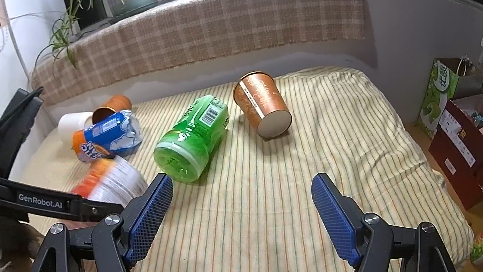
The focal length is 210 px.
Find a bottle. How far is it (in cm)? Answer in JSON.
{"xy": [183, 151], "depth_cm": 22.7}
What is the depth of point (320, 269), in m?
0.148
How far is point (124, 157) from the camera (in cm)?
32.0
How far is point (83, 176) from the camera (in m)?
0.295
